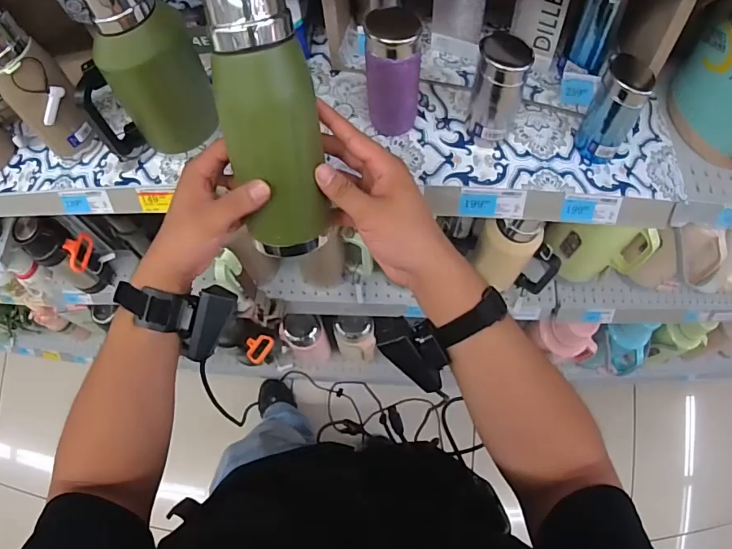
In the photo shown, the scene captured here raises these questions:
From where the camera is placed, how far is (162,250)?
0.40 meters

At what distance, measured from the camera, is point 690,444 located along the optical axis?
3162mm

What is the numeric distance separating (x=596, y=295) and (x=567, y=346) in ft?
0.70

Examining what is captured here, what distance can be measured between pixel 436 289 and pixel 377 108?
0.24 m

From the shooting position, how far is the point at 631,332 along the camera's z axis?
44.53 inches

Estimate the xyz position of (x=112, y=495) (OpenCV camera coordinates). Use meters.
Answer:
(-0.210, 0.192, 0.357)

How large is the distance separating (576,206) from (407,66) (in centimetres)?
26.4

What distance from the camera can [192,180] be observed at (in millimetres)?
408

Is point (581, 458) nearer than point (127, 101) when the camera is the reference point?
Yes

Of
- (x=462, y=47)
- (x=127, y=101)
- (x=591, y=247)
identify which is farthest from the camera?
(x=591, y=247)

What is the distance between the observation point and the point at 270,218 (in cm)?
40.9

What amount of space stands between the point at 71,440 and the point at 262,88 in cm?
33.0

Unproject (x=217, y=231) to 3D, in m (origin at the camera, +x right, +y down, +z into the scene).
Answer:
(-0.117, -0.034, 0.385)

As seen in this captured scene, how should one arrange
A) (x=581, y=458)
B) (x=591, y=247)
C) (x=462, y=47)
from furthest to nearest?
(x=591, y=247)
(x=462, y=47)
(x=581, y=458)

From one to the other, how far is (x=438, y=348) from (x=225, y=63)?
28.1 centimetres

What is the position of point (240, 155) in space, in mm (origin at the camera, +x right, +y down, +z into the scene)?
(-95, -92, 369)

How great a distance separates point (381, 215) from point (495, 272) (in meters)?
0.56

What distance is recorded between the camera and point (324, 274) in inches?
39.25

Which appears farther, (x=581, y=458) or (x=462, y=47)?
(x=462, y=47)

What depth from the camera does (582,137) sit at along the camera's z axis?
1.805 ft

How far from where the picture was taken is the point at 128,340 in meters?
0.39

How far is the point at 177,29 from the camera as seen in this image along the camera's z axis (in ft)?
1.43
